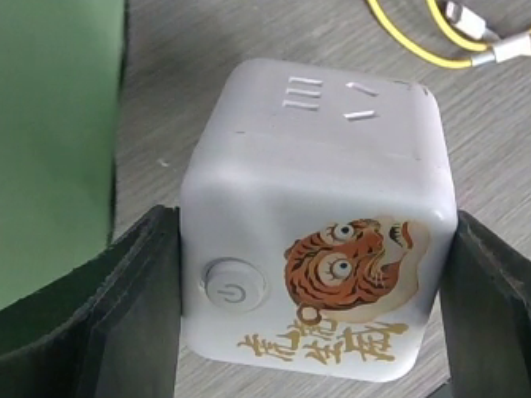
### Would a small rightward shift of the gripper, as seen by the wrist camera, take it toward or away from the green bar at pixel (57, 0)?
away from

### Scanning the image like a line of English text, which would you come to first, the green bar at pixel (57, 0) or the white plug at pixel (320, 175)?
the green bar

